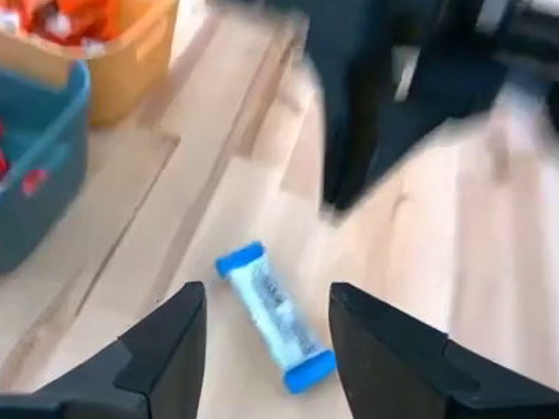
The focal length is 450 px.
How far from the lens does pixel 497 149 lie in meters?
0.419

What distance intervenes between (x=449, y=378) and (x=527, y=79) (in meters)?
0.131

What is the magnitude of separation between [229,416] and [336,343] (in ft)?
0.540

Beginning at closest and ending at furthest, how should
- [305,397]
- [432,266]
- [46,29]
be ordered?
1. [305,397]
2. [432,266]
3. [46,29]

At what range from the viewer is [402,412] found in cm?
7.3

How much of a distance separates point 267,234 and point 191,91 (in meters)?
0.162

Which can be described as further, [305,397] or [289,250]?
[289,250]

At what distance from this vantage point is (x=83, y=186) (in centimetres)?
31.1

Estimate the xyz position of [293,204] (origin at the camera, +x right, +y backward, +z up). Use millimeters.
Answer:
(9, -339, 3)

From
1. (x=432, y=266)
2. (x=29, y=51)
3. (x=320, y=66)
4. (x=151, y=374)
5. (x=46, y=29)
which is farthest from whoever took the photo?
(x=46, y=29)

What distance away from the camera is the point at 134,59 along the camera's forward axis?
30.8cm

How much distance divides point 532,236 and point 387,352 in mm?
334

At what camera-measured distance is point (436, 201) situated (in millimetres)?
367

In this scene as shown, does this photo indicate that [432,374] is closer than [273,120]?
Yes

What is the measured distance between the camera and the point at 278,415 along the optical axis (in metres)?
0.245

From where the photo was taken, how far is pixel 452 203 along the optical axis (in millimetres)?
369

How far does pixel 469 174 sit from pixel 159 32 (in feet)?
0.904

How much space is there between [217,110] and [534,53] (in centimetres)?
37.6

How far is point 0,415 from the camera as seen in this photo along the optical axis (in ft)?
0.106

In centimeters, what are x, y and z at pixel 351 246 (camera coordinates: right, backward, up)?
(5.0, -32.5, -2.6)

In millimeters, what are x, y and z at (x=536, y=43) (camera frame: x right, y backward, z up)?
(278, -525, 181)

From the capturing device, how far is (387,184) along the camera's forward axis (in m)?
0.369

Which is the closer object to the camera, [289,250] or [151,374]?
[151,374]
